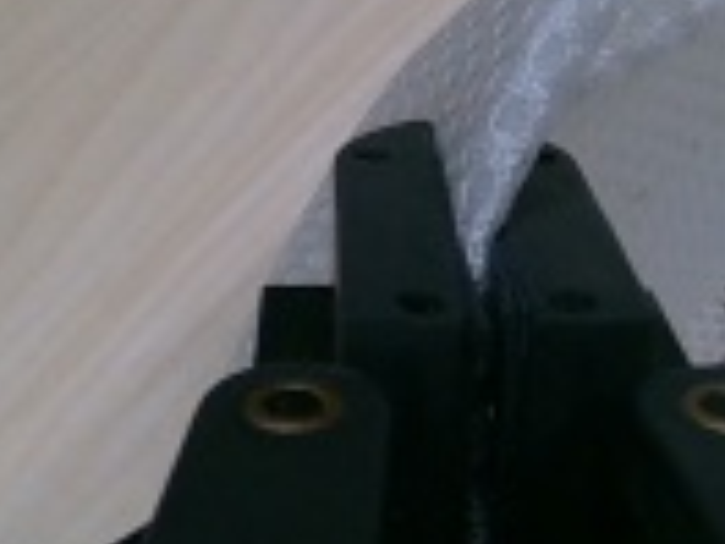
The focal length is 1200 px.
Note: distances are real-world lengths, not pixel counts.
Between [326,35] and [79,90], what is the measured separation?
6.2 cm

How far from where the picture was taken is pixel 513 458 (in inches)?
3.37

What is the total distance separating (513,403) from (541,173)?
3.2 centimetres

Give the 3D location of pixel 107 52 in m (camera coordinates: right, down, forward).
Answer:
(-0.063, -0.055, 0.294)

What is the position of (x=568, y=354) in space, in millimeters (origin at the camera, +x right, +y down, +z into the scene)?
(14, 6, 84)

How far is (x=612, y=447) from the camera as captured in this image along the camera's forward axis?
83 millimetres

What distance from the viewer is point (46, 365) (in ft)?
0.865

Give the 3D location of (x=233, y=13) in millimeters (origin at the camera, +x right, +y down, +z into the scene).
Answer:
(-32, -64, 294)

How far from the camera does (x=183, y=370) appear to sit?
0.259m

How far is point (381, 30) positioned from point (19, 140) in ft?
0.300

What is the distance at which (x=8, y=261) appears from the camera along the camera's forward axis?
27.5 cm

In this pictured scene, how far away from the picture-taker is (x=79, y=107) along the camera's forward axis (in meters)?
0.289

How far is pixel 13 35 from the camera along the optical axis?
0.985 feet

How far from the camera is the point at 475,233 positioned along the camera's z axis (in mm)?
103

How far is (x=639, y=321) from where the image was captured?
0.083 meters
